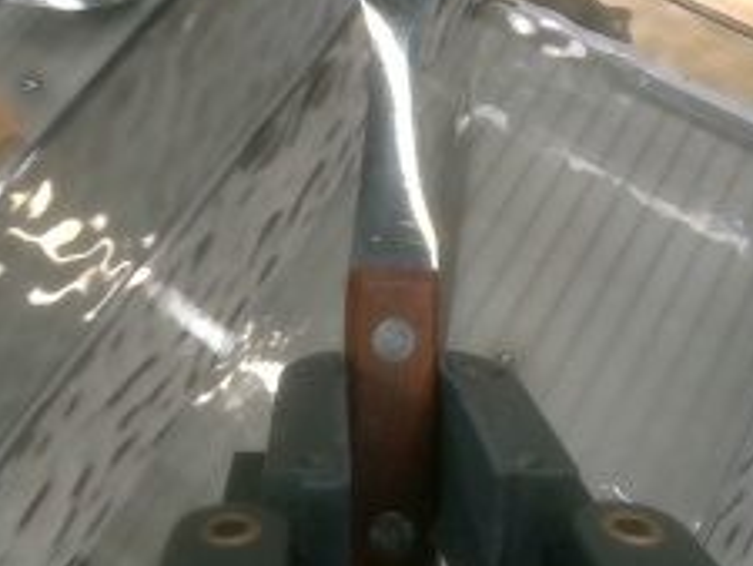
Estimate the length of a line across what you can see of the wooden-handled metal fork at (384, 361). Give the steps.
Actual size ≈ 1.1 cm
Edge pixels: (345, 361), (435, 362)
Size in pixels = sqrt((435 - 345)^2 + (362 - 361)^2) = 90 px
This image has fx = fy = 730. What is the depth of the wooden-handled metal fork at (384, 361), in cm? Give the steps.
Depth = focal length * actual size / size in pixels = 730 * 1.1 / 90 = 8.9 cm
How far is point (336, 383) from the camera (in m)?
0.086
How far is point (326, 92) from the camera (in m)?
0.186
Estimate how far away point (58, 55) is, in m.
0.263
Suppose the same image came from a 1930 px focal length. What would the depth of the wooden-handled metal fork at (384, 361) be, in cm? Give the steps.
Depth = focal length * actual size / size in pixels = 1930 * 1.1 / 90 = 23.6 cm
